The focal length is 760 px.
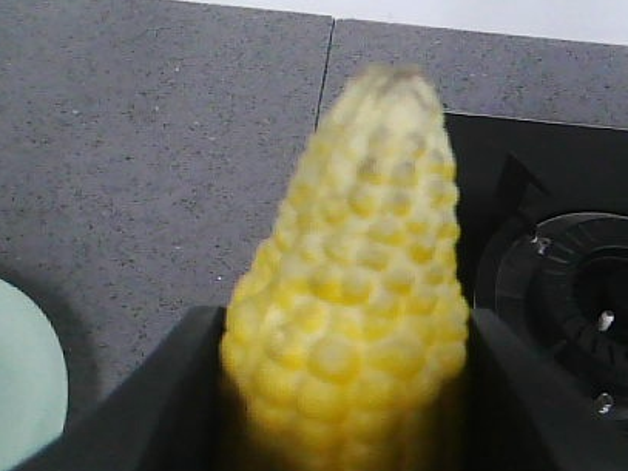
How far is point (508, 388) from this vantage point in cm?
9.3

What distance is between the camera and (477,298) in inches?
18.96

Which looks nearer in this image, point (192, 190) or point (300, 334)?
point (300, 334)

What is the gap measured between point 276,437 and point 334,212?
0.03 meters

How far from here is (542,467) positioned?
0.262ft

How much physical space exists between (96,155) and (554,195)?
1.088 feet

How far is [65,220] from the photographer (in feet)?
1.74

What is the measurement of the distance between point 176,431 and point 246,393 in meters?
0.01

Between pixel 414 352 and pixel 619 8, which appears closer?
pixel 414 352

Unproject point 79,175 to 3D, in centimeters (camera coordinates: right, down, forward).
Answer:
(-16.8, -4.4, 55.3)

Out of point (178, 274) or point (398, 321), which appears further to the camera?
point (178, 274)

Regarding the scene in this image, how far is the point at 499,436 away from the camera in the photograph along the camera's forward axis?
84mm

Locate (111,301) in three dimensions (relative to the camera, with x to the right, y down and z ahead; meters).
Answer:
(-0.127, 0.041, 0.494)

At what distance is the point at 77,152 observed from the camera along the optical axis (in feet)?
1.85

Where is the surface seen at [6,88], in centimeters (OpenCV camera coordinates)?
(-24.0, -11.5, 60.2)

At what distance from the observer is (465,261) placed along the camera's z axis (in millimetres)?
505

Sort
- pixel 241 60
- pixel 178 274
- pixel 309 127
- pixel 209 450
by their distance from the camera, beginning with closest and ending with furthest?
pixel 209 450
pixel 178 274
pixel 309 127
pixel 241 60

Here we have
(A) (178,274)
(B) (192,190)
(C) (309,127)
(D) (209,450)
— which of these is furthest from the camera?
(C) (309,127)

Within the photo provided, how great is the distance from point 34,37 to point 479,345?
61.5 centimetres

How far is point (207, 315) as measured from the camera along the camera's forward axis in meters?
0.11

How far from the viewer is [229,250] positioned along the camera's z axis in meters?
0.52

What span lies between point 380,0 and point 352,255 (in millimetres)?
581

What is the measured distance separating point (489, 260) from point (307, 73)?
225mm
